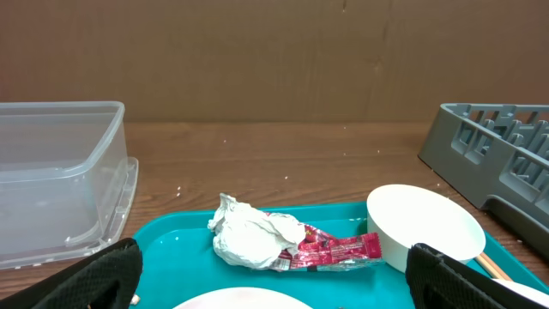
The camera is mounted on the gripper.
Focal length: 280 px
**Question:** Suppose the left side of the image were blacked out. Would the white bowl @ (414, 215) be hidden?
**Answer:** no

**Question:** From the wrist camera's view, if the gripper slides right, is it moving toward or away from the red wrapper?
**Answer:** toward

